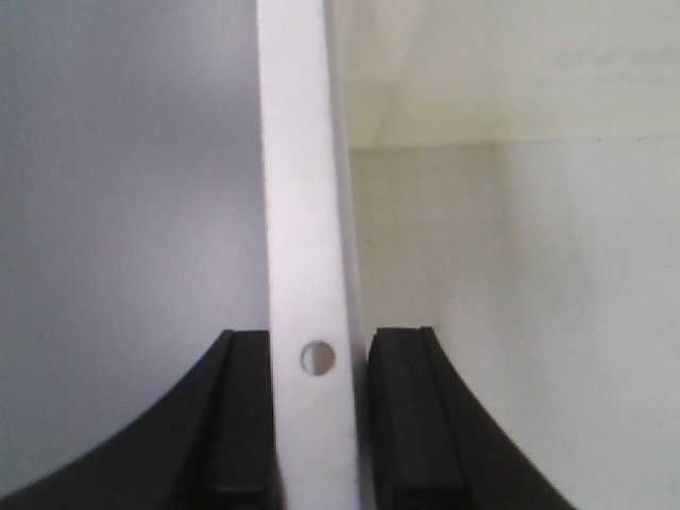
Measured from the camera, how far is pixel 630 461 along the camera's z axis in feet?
0.930

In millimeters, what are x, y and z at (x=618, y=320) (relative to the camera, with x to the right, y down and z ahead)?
(169, 52, 307)

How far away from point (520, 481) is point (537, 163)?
296mm

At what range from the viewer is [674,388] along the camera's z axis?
29.2 centimetres

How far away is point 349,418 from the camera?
0.088 meters

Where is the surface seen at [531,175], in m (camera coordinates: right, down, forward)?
(0.128, -0.035, 0.332)

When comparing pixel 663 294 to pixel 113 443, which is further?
pixel 663 294

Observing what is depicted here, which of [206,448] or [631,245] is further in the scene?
[631,245]

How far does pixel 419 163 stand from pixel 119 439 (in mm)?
285

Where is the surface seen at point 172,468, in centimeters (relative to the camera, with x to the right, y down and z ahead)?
(-2.0, 3.0, 6.8)

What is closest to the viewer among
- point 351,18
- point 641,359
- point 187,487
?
point 187,487

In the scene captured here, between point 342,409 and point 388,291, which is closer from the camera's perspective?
point 342,409

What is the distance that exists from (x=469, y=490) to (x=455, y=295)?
247 millimetres

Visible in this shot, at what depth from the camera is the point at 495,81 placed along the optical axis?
0.258 m

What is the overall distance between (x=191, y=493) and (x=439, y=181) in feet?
0.931

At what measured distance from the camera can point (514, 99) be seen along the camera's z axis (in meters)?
0.281

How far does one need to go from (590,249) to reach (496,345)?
8.4cm

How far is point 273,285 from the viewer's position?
95 millimetres

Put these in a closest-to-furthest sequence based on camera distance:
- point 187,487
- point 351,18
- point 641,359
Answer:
point 187,487 → point 351,18 → point 641,359

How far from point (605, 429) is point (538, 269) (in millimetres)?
94

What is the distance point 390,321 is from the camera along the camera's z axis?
0.306 meters

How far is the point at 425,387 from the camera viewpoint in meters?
0.091

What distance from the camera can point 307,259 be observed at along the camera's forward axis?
9.6cm
